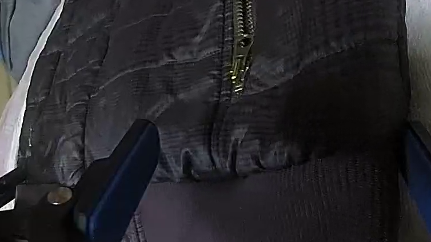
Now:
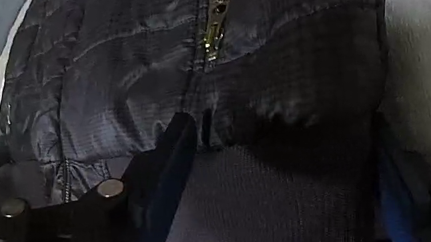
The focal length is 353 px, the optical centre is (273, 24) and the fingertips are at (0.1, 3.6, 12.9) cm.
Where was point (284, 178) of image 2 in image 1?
[310, 202]
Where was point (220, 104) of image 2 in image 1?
[248, 134]
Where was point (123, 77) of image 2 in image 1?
[151, 107]
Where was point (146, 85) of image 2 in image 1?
[173, 114]
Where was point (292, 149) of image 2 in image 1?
[317, 175]
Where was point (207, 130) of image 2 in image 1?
[234, 159]
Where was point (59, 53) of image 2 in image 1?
[84, 81]
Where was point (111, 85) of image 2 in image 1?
[139, 114]
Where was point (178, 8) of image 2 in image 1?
[204, 41]
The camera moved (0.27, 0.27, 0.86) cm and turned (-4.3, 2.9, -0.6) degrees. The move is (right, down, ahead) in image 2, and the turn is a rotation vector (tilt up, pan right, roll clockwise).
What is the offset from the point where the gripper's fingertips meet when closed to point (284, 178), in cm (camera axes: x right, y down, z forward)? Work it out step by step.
In image 1: (310, 202)
Lens distortion: too large to triangulate
Depth ~ 11.0 cm
Right of the camera ~ 0.4 cm
Down from the camera ~ 5.2 cm
From the fingertips = (right, down, depth) - fingertips = (0.4, 5.2, 11.0) - (0.1, 3.6, 12.9) = (0.3, 1.6, -1.9) cm
Between the fingers? yes
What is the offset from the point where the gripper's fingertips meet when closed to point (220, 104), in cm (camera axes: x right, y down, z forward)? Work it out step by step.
In image 1: (248, 134)
Lens distortion: small
Without the rotation = (248, 134) rotated by (4.3, -2.9, 0.6) degrees = (230, 106)
Disparity in x = 230 - 220 = 10 px
Pixels from centre = 230 - 273 = -43 px
Depth = (focal length * move right - pixels from centre * move ahead) / disparity = (353 * 0.27 - (-43) * 0.86) / 10 = (95.31 - (-36.98)) / 10 = 132.29 / 10 = 13.2 cm
Right of the camera = (x - centre x) * depth / focal length = (220 - 273) * 13.2 / 353 = -2.0 cm
Down from the camera = (y - centre y) * depth / focal length = (104 - 24) * 13.2 / 353 = 3.0 cm
From the fingertips = (right, down, depth) - fingertips = (-2.0, 3.0, 13.2) - (0.1, 3.6, 12.9) = (-2.1, -0.6, 0.3) cm
Between the fingers? maybe
